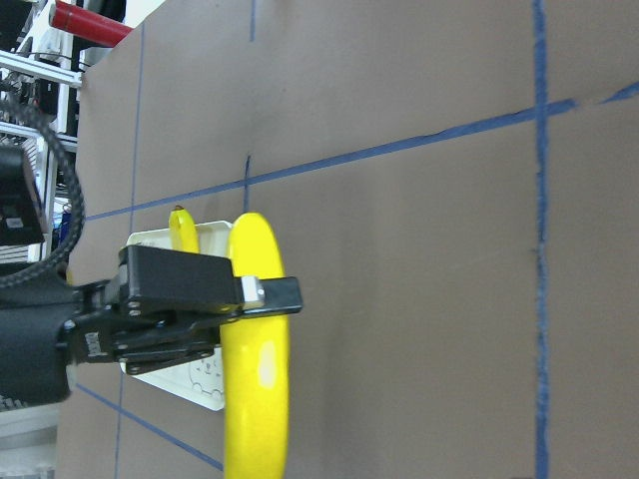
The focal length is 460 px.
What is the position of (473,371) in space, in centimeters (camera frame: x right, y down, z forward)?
(12.8, 11.2, 38.8)

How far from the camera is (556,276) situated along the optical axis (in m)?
0.35

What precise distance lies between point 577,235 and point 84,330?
1.090 feet

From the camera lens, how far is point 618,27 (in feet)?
1.08

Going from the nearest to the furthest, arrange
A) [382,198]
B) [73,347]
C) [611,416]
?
[73,347]
[611,416]
[382,198]

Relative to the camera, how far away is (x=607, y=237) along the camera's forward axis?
12.75 inches

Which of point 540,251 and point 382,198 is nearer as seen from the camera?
point 540,251

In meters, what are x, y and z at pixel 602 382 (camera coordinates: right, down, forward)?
(0.196, 0.101, 0.319)

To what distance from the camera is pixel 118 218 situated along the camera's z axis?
3.245ft

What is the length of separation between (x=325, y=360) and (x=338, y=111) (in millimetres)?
282

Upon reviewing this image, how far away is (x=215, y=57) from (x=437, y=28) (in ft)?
1.39

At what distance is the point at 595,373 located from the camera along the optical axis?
1.059 ft

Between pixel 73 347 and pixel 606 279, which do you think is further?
pixel 606 279

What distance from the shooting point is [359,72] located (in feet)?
1.67

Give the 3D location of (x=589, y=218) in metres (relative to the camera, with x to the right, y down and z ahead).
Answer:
(0.194, -0.014, 0.333)

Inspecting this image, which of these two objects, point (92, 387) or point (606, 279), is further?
point (92, 387)

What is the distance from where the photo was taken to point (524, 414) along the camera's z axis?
0.36 m

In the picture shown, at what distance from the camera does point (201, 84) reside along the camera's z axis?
0.77 meters

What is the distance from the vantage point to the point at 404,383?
43.6cm

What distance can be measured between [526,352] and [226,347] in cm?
23.1

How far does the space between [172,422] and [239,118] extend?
0.50 metres

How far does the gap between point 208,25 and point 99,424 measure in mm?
826

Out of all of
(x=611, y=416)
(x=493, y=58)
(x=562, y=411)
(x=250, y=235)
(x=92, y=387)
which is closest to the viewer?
(x=250, y=235)
